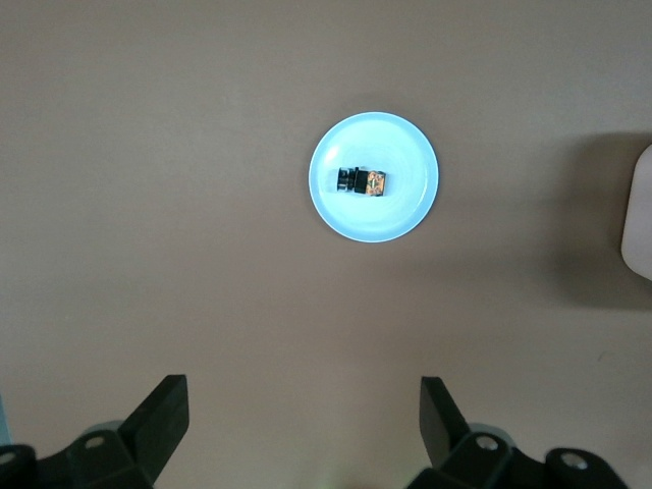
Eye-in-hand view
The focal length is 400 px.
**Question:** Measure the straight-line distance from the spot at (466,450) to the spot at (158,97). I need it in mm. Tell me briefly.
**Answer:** ~636mm

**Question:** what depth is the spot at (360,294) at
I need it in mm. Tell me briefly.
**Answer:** About 627mm from the camera.

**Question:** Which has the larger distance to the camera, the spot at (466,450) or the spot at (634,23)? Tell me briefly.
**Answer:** The spot at (634,23) is further.

